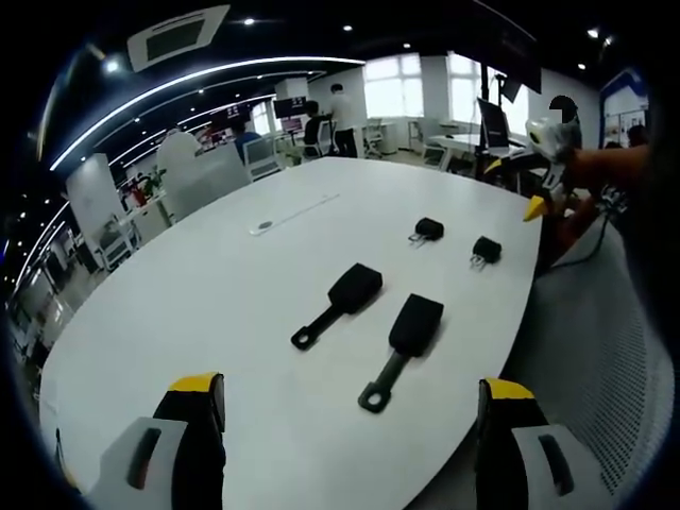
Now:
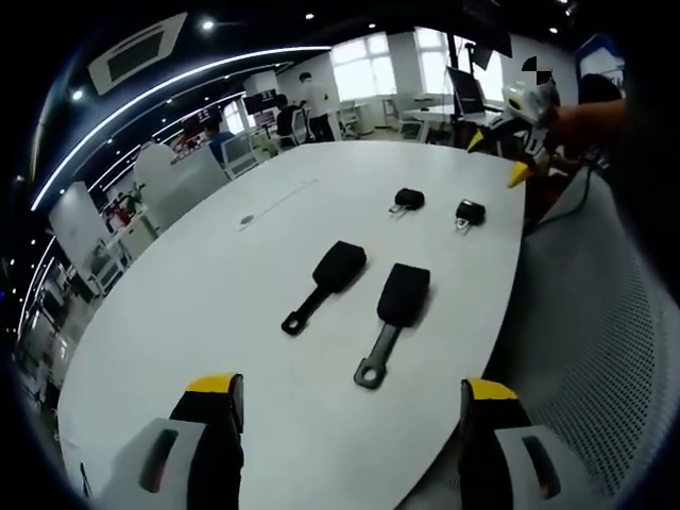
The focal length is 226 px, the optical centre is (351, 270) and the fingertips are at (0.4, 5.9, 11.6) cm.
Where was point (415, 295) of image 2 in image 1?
[427, 327]
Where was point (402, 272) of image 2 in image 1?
[416, 303]
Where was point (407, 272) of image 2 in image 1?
[421, 304]
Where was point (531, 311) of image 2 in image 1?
[534, 353]
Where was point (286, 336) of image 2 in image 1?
[295, 350]
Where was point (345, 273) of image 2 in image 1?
[360, 296]
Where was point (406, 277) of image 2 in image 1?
[420, 309]
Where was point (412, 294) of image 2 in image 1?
[424, 326]
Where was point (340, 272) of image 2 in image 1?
[355, 294]
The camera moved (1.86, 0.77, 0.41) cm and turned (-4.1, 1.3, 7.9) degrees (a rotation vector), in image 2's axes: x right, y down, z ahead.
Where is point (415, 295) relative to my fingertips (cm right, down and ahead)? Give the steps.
Same point in image 1: (427, 327)
Lens distortion: too large to triangulate
Estimated depth ≈ 25.1 cm
Right of the camera ≈ 7.4 cm
Down from the camera ≈ 2.9 cm
From the fingertips = (right, down, depth) - fingertips = (7.4, 2.9, 25.1) - (0.4, 5.9, 11.6) = (7.0, -3.0, 13.5) cm
Between the fingers? no
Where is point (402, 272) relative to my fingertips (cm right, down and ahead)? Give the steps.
Same point in image 1: (416, 303)
Lens distortion: too large to triangulate
Estimated depth ≈ 27.6 cm
Right of the camera = (x - centre x) · depth / focal length = (402 - 351) · 27.6 / 226 = 6.2 cm
Down from the camera = (y - centre y) · depth / focal length = (272 - 270) · 27.6 / 226 = 0.2 cm
From the fingertips = (right, down, depth) - fingertips = (6.2, 0.2, 27.6) - (0.4, 5.9, 11.6) = (5.8, -5.7, 16.0) cm
Between the fingers? no
